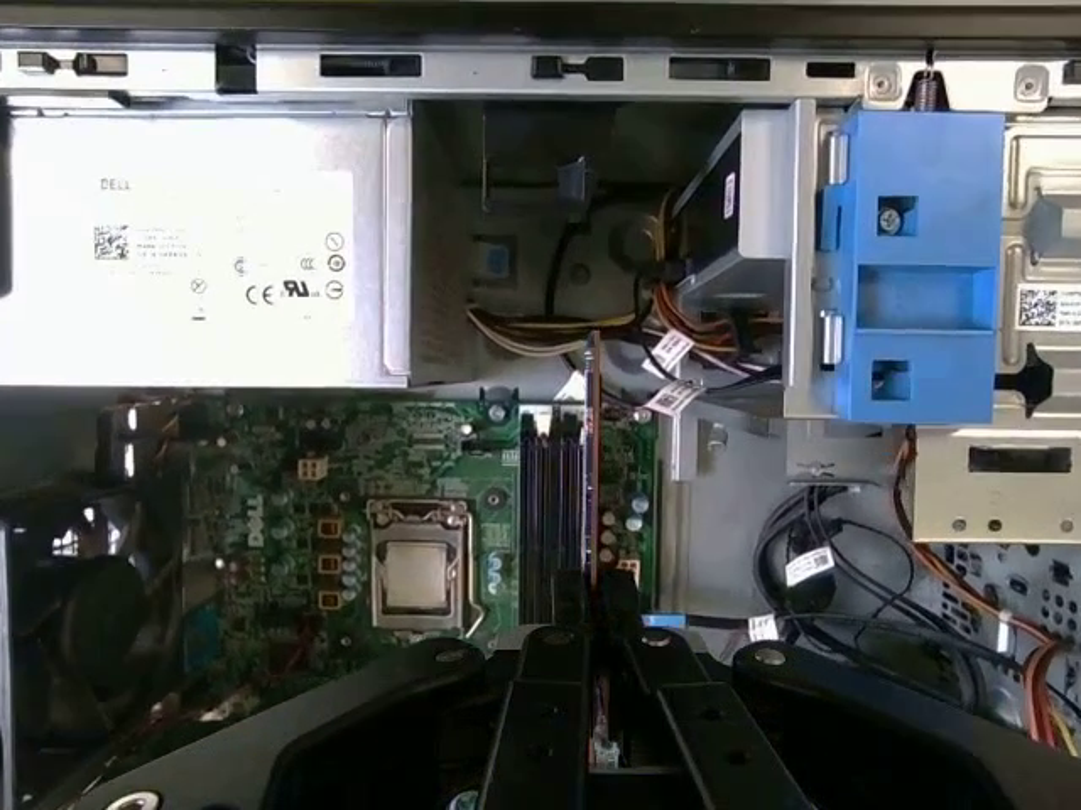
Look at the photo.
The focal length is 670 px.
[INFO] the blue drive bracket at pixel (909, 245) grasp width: 44 millimetres
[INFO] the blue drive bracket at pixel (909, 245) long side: 81 millimetres
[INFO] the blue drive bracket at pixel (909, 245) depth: 174 millimetres
